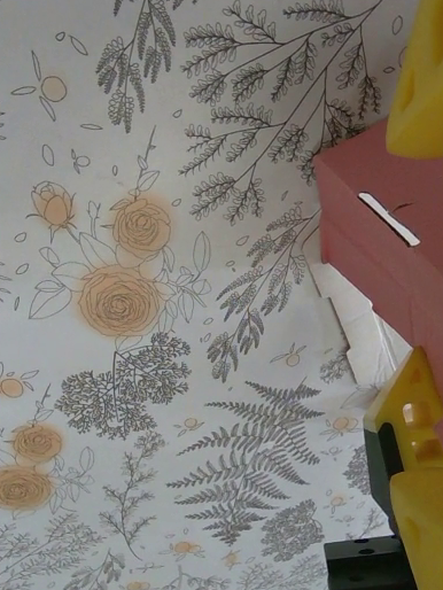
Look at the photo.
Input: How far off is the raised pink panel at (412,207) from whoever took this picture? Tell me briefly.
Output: 15.8 cm.
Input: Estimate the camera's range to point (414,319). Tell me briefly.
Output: Depth: 16.4 cm.
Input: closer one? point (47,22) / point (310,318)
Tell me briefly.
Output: Point (47,22), it seems.
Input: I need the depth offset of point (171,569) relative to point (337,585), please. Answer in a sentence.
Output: Point (171,569) sits 18.4 cm further back.
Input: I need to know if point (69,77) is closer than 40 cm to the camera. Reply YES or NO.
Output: YES
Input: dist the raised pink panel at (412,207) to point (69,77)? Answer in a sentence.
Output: I get 14.0 cm.
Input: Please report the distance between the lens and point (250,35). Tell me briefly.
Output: About 18.3 cm from the camera.
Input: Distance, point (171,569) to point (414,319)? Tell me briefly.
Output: 29.2 cm
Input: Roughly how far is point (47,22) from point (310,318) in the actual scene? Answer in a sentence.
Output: That's roughly 17.8 cm.
